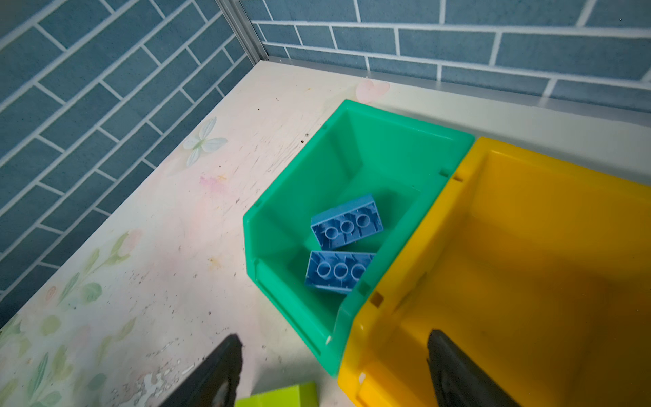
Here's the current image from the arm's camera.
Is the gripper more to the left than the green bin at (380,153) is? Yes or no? Yes.
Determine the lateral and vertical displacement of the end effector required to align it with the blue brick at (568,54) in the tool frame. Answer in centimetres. 23.6 centimetres right and 11.8 centimetres up.
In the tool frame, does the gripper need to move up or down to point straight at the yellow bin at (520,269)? Down.
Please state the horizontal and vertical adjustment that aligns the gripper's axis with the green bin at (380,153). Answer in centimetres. 5.3 centimetres right and 3.4 centimetres up.
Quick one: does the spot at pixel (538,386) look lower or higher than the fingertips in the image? Lower.
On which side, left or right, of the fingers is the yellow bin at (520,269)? Right.
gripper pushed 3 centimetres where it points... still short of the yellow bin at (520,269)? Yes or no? Yes.
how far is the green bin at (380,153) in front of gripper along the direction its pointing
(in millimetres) Roughly 170 millimetres.
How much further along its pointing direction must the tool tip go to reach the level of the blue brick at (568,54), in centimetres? Roughly 20.3 centimetres.
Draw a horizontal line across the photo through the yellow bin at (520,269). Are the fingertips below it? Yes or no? Yes.
